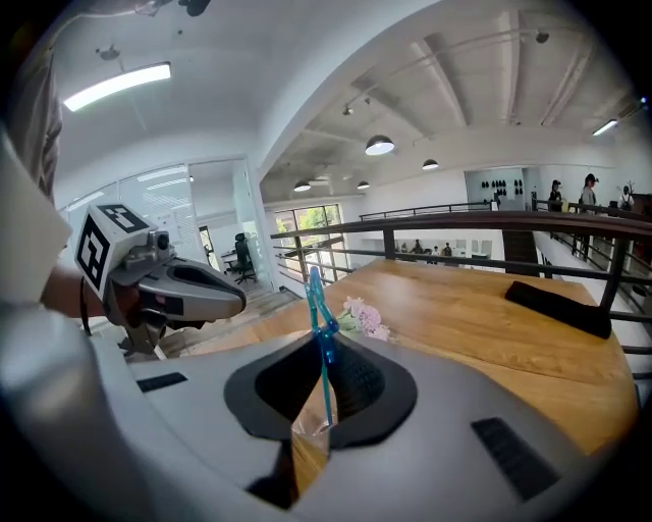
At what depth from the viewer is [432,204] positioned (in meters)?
4.797

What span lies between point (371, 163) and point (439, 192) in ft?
9.402

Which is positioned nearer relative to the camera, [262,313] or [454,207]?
[262,313]

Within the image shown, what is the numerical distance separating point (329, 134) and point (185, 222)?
376.4cm

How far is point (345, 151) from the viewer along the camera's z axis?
4.575 meters

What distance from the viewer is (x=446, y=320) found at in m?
0.316

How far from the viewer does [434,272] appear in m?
0.559

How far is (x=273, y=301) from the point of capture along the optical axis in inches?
92.63

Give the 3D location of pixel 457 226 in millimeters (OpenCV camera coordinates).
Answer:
(625, -149, 593)

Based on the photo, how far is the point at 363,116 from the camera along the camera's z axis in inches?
113.01

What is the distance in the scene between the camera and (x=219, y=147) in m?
1.717

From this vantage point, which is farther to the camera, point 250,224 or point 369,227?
point 250,224

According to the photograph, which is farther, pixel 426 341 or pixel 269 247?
pixel 269 247

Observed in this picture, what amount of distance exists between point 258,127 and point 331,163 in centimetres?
371.9

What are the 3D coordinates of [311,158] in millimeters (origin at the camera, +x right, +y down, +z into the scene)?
(-517, -3423, 4741)

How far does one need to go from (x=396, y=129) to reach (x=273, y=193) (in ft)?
14.212

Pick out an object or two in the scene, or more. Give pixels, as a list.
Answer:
- cup (308,444)
- blue star stick (324,348)

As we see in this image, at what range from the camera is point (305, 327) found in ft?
1.342
